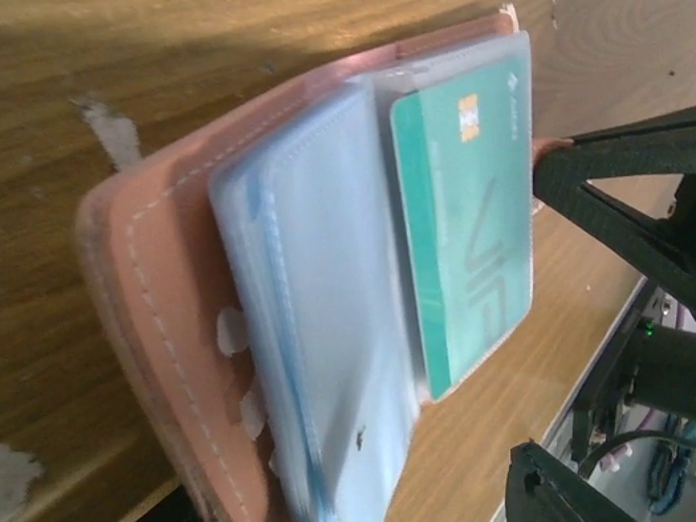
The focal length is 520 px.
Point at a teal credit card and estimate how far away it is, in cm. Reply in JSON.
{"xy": [462, 131], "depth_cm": 12.9}
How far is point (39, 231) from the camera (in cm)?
7.3
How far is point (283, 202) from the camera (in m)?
0.07
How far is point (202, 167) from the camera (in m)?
0.07
